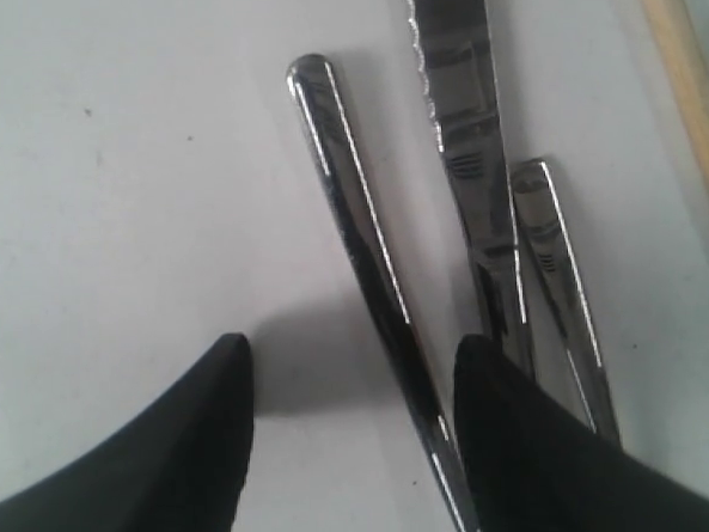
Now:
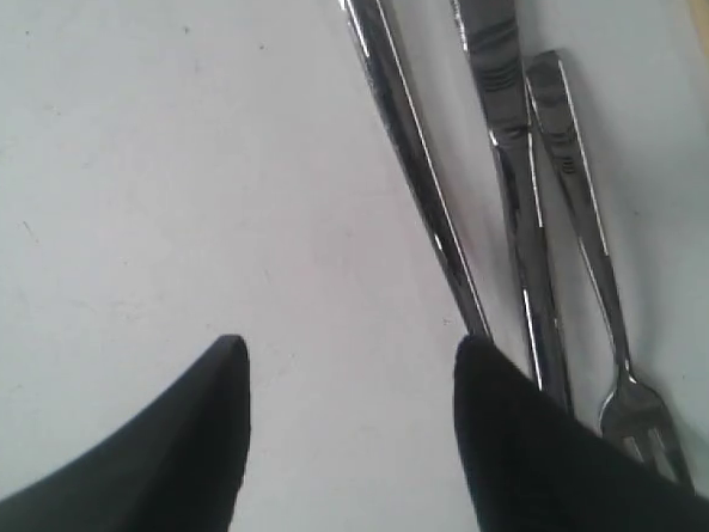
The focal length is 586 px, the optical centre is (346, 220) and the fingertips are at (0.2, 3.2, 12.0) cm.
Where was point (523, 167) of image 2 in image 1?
[509, 288]
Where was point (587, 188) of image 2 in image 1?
[575, 293]
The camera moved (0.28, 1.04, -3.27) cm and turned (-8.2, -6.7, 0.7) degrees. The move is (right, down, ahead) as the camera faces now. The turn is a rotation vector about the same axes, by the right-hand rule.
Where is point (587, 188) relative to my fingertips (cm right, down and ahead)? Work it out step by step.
Match in image 1: (575, 293)
Lens distortion: small
Without the rotation = (575, 293) rotated by (8.2, 6.7, -0.7) degrees = (657, 207)
Disparity in x = 657 − 587 = 70 px
Pixels from centre = 657 − 346 = 311 px
Depth = (focal length × move right − pixels from centre × move ahead) / disparity = (586 × 0.28 − 311 × (-3.27)) / 70 = (164.08 − (-1016.97)) / 70 = 1181.05 / 70 = 16.9 cm
Right of the camera = (x − centre x) × depth / focal length = (587 − 346) × 16.9 / 586 = 7.0 cm
Down from the camera = (y − centre y) × depth / focal length = (188 − 220) × 16.9 / 586 = -0.9 cm
Offset = (right, down, depth) − fingertips = (7.0, -0.9, 16.9) − (0.2, 3.2, 12.0) = (6.8, -4.1, 4.9) cm
Would closing now pinch that exact spot? no
